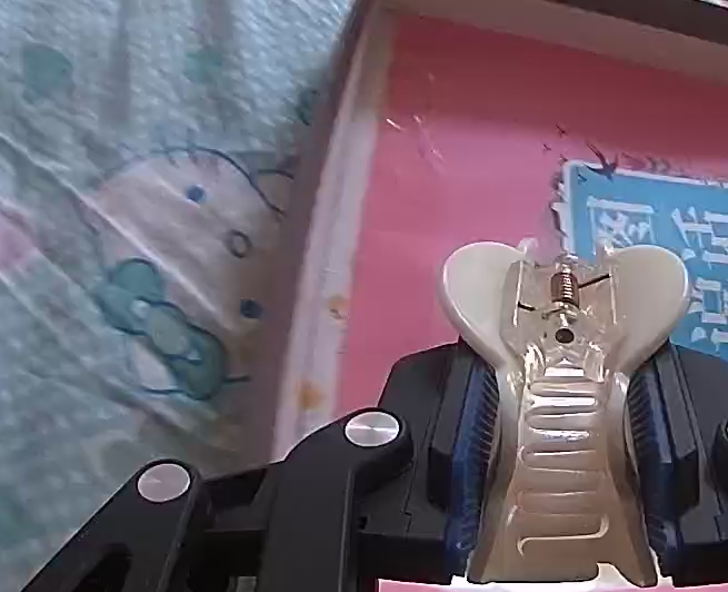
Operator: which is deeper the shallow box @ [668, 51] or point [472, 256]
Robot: My answer is the shallow box @ [668, 51].
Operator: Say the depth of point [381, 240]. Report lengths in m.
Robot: Around 0.211 meters.
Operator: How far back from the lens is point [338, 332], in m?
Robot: The depth is 0.197 meters.
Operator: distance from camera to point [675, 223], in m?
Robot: 0.220 meters, roughly.
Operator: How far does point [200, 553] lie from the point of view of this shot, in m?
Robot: That's 0.072 meters.
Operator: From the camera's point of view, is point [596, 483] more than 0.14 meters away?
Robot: no
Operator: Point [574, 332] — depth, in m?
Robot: Depth: 0.099 meters.
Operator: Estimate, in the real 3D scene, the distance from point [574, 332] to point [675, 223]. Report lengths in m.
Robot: Estimated: 0.146 meters.
